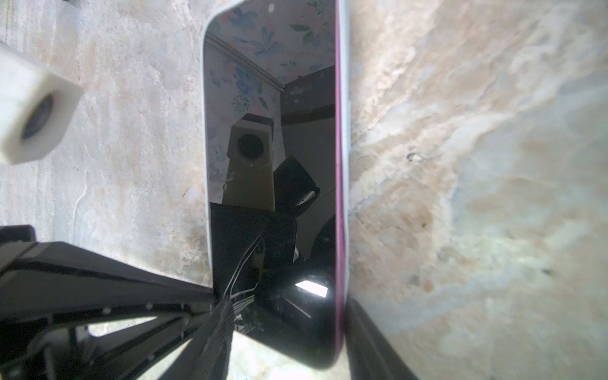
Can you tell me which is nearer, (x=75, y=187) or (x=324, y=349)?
(x=324, y=349)

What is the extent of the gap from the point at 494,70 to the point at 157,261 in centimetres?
20.4

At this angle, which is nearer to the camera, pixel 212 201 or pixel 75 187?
pixel 212 201

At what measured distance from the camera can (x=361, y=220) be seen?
91 mm

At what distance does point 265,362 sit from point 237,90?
0.458 ft

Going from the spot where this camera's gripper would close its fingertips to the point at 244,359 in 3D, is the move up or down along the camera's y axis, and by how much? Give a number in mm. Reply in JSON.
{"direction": "down", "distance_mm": 44}

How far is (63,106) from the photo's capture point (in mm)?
80

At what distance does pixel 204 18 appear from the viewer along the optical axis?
118 millimetres

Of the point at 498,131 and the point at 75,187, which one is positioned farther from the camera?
the point at 75,187

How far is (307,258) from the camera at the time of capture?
0.097m

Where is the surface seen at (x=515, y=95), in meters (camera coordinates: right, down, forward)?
(0.072, -0.028, 0.067)

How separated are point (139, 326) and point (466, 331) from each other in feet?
0.477

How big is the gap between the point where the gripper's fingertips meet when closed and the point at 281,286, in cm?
1.1

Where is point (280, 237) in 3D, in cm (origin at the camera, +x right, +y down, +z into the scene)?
(-0.4, 2.1, 10.2)

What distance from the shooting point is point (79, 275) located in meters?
0.091

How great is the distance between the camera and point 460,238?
76 mm

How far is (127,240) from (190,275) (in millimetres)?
74

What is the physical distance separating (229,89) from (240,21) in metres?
0.029

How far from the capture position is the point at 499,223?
0.234ft

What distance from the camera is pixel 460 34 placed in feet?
0.234

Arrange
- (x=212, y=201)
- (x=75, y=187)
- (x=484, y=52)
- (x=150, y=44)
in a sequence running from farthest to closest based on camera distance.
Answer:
(x=75, y=187) → (x=150, y=44) → (x=212, y=201) → (x=484, y=52)

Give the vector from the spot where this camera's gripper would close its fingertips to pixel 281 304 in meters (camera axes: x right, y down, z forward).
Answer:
(-0.002, 0.001, 0.008)

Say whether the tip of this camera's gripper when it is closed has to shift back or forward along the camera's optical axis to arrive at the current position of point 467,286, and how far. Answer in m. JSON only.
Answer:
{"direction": "back", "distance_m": 0.018}

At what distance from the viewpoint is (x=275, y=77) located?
99 mm

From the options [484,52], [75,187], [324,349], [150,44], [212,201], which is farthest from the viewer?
[75,187]

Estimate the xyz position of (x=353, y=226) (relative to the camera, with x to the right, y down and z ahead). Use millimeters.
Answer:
(28, 15, 93)

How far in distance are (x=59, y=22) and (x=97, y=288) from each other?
0.804 feet
